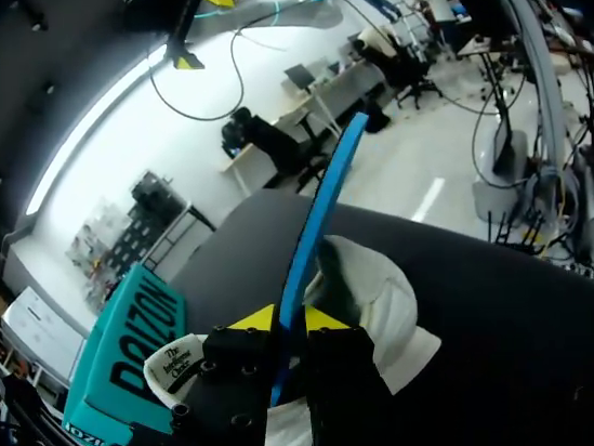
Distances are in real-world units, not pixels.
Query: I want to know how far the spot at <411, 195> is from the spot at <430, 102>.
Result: 5.4ft
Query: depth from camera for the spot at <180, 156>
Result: 8.3ft
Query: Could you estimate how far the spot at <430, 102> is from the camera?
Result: 6.8ft
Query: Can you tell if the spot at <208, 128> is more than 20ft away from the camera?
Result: Nope
